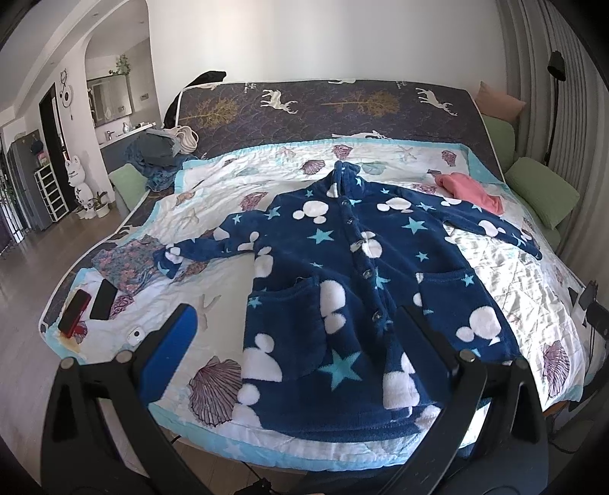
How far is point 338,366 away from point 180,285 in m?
0.441

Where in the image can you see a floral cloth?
[126,263]

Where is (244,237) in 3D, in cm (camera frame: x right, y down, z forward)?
(-13.4, -2.5, 56.9)

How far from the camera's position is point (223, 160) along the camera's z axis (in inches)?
45.34

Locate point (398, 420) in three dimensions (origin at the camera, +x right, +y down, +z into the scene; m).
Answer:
(0.111, 0.192, 0.190)

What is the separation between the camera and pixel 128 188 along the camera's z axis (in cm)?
95.8

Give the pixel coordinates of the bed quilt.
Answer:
(211, 225)

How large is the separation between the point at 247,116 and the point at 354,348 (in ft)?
4.542

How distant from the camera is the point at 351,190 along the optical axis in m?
0.585

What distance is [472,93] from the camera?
3.648 ft

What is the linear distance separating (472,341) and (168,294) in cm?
62.7

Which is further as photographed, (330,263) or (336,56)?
(336,56)

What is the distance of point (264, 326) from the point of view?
0.322 meters

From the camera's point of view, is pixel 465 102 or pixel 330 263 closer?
pixel 330 263

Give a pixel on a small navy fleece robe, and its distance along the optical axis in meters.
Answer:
(354, 274), 0.386 meters

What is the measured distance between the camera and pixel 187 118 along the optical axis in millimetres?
1203

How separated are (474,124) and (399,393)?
1.695 meters

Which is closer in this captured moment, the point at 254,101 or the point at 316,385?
the point at 316,385

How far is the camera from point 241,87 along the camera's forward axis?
122.2cm

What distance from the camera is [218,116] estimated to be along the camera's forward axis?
1224mm

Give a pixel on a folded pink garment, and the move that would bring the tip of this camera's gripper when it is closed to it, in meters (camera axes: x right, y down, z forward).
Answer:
(472,189), offset (0.638, -0.248, 0.534)
